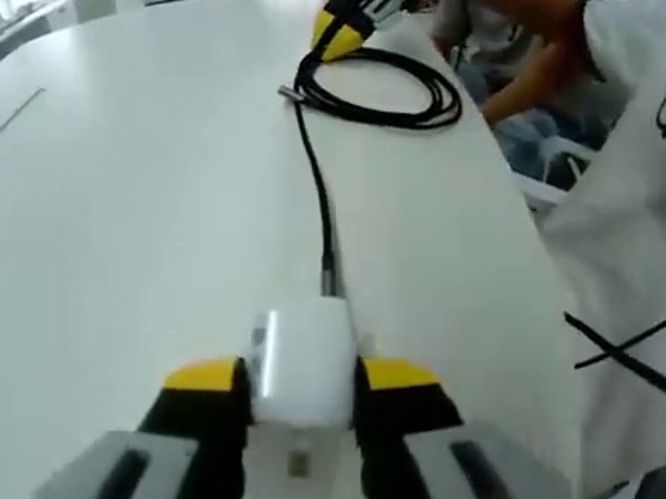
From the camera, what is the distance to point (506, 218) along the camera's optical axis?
192 mm

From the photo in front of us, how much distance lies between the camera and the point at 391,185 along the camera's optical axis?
0.659ft

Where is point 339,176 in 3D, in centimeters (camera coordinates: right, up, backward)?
(0.5, 4.7, -20.2)

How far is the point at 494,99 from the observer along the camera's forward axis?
0.573 meters

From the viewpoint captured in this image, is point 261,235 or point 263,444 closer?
point 263,444

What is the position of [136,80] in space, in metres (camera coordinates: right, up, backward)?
(-0.222, 0.190, -0.279)

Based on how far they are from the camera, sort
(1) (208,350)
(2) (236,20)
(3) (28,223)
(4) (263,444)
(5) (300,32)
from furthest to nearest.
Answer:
(2) (236,20) > (5) (300,32) > (3) (28,223) > (1) (208,350) > (4) (263,444)

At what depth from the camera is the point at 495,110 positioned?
579mm

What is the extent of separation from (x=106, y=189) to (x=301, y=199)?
0.461 feet

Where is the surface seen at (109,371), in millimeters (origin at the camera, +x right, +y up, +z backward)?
(-104, -64, -120)

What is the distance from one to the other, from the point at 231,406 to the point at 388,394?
0.141 ft

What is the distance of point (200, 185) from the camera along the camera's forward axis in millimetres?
191

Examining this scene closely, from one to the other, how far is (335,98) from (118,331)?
0.231 meters

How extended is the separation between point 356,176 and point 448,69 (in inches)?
9.26

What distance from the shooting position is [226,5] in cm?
47.6

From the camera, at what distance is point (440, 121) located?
24.5 cm

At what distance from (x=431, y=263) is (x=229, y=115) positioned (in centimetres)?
19.3

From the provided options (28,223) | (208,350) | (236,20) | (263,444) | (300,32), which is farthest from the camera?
(236,20)

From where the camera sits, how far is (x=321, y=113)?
0.243m

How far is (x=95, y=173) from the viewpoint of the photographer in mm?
192

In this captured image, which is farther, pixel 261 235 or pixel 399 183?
pixel 399 183
